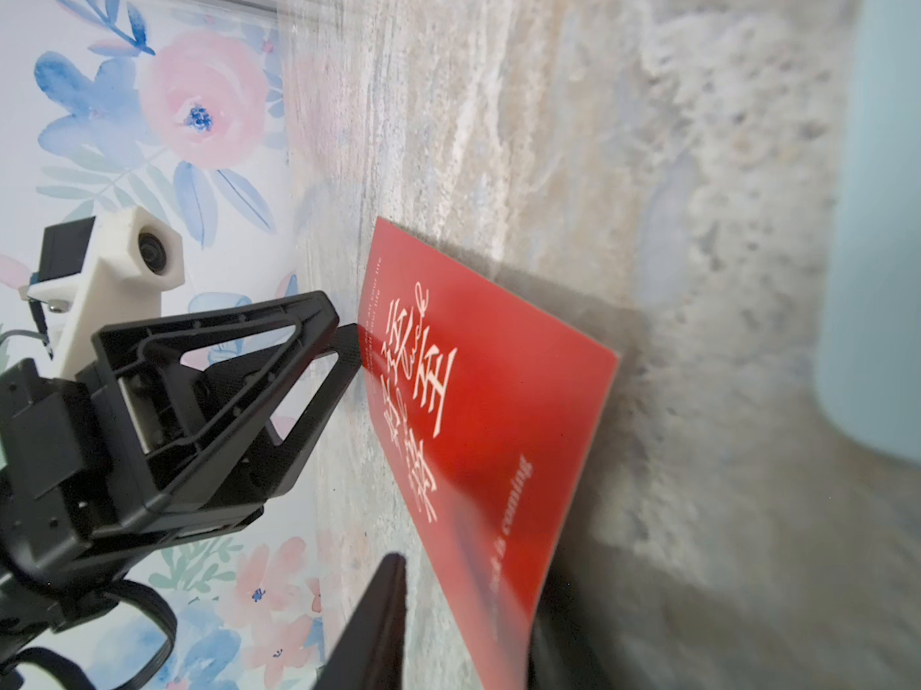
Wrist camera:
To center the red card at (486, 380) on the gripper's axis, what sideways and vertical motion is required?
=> right 0.3 centimetres / up 3.6 centimetres
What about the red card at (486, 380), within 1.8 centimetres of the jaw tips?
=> no
